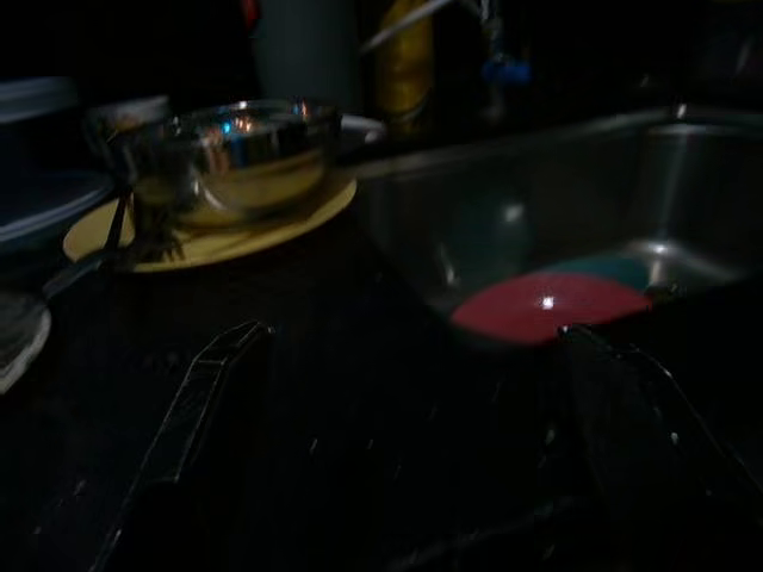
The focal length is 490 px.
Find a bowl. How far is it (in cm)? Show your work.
Location: (236, 184)
Edges: (134, 186), (337, 143)
Size in the image = sqrt((337 - 134)^2 + (186 - 143)^2) = 208 px
Real size ≈ 14.2 cm
Distance = focal length * real size / size in the image = 490 * 14.2 / 208 = 33.5 cm
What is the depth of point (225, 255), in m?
0.294
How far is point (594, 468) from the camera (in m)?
0.091
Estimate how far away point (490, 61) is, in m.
0.591
